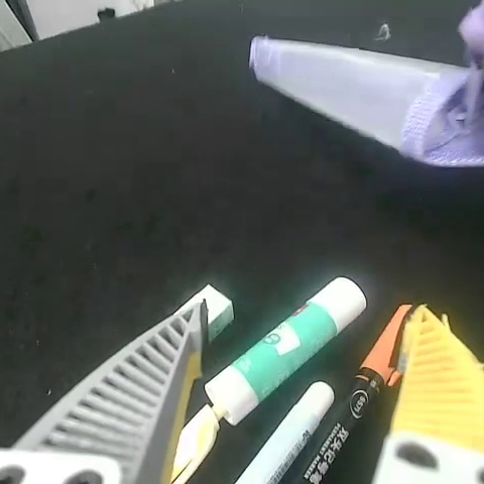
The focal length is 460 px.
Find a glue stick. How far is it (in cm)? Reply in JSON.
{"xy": [286, 347], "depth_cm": 19.8}
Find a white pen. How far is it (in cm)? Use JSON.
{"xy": [286, 443], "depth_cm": 17.9}
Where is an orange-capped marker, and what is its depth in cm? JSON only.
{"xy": [372, 368], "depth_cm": 19.7}
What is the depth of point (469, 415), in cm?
9.7
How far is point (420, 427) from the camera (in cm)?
9.7
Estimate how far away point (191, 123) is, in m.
0.33
